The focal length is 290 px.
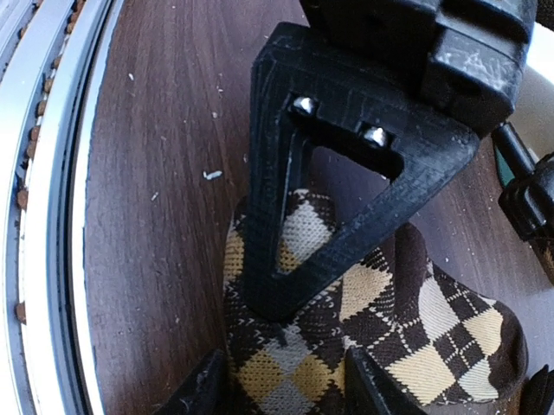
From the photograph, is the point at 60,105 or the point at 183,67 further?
the point at 183,67

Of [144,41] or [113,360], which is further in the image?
[144,41]

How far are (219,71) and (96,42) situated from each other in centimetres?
7.2

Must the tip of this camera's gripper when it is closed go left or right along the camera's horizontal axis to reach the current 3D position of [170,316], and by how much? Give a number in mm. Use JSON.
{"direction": "left", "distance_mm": 41}

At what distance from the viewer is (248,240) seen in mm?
90

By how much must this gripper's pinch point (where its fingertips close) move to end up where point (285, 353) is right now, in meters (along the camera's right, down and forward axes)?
(0.000, -0.011, -0.012)

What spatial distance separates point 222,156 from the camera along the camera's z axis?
0.416 ft

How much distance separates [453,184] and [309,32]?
7.43 inches

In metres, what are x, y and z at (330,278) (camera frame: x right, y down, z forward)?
(0.014, 0.021, 0.082)

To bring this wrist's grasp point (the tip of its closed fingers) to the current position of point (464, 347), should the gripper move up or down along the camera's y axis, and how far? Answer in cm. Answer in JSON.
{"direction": "down", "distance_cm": 3.0}

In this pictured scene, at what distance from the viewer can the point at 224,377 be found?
3.35 inches

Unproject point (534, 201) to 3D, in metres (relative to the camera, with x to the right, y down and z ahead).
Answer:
(0.088, -0.001, 0.075)

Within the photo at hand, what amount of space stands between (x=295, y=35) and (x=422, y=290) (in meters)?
0.131

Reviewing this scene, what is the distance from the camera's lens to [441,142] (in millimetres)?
63

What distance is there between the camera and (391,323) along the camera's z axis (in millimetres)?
114

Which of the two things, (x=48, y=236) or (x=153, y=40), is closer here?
(x=48, y=236)

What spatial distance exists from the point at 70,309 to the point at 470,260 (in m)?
0.240

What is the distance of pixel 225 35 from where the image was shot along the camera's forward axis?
157 millimetres

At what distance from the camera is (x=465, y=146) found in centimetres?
6.1

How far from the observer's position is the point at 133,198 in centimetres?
10.3

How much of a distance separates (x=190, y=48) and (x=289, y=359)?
0.155 m

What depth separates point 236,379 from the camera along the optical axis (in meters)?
0.081

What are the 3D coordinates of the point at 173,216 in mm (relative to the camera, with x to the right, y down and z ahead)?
(-41, 4, 108)

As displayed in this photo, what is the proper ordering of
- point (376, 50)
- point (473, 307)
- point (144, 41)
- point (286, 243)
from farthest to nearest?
point (473, 307)
point (144, 41)
point (286, 243)
point (376, 50)

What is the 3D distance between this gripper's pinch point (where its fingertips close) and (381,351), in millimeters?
45

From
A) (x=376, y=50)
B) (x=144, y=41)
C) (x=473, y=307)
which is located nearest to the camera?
(x=376, y=50)
